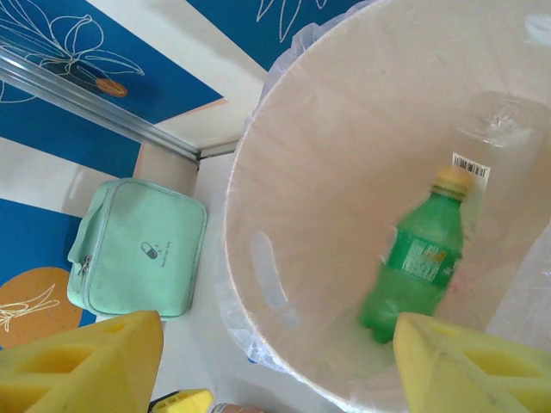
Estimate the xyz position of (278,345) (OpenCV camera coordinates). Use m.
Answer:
(0.003, 0.088, 0.215)

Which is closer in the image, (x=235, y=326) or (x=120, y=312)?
(x=235, y=326)

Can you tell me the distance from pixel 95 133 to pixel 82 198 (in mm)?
144

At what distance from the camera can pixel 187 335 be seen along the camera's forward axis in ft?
2.322

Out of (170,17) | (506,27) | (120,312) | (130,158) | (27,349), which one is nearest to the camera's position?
(27,349)

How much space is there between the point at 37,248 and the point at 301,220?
56.8cm

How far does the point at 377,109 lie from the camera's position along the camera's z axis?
1.086ft

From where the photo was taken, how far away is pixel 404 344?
0.088 metres

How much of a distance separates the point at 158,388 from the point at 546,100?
2.621 ft

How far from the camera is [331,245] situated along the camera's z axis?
37.3 centimetres

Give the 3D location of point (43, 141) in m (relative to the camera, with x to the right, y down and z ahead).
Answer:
(-0.451, -0.127, 0.655)

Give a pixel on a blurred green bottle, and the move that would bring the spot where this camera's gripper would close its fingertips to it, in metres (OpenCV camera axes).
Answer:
(417, 267), offset (0.121, 0.018, 0.192)

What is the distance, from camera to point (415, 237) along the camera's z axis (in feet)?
0.949

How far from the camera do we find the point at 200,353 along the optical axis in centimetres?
66.9

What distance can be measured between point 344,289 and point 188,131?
1.947ft

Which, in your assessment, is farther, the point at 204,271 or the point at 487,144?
the point at 204,271

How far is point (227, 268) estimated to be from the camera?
0.255m

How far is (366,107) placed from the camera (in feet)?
1.072
